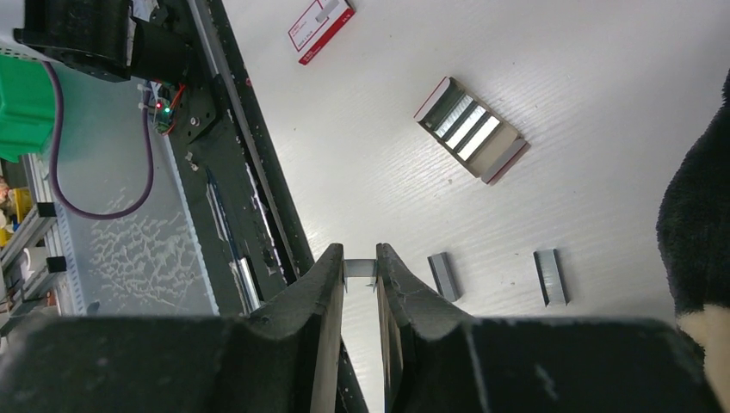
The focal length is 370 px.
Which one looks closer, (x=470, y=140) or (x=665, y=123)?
(x=665, y=123)

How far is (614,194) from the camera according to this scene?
22.4cm

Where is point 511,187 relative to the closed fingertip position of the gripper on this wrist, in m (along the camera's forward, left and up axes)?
(0.106, -0.104, 0.031)

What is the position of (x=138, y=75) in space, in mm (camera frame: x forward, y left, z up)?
(405, 247, 145)

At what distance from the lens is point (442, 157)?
28.3 centimetres

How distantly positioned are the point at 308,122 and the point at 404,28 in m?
0.120

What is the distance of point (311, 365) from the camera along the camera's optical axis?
62 mm

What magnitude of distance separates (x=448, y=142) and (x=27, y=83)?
0.745 metres

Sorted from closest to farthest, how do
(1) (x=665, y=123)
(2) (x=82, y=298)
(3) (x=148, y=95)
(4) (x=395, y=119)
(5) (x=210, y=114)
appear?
1. (1) (x=665, y=123)
2. (4) (x=395, y=119)
3. (5) (x=210, y=114)
4. (3) (x=148, y=95)
5. (2) (x=82, y=298)

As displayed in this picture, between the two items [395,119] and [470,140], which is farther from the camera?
[395,119]

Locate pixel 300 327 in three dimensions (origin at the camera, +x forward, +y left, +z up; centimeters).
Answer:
(6.7, 1.1, -2.2)

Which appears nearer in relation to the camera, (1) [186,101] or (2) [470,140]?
(2) [470,140]

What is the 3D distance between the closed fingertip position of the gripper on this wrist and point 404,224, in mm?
156

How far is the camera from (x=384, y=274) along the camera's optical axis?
0.107m

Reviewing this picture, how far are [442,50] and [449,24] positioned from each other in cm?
1.9

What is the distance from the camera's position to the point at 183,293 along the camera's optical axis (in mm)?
463

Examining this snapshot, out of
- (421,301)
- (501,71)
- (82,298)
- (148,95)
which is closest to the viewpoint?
(421,301)

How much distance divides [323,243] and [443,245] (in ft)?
0.386

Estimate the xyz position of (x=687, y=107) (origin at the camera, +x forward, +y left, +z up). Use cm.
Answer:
(20.5, -18.0, 5.6)

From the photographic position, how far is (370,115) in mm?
317

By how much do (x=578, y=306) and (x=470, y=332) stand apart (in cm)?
24.3

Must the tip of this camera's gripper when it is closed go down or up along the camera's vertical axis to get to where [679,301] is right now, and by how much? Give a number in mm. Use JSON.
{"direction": "down", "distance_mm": 25}

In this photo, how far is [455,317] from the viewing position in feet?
0.250

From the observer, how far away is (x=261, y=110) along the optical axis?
1.281ft

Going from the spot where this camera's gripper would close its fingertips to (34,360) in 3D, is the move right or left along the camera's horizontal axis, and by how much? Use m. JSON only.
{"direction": "left", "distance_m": 0.027}

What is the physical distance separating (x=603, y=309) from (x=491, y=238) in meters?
0.079

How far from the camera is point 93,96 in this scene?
1.958ft
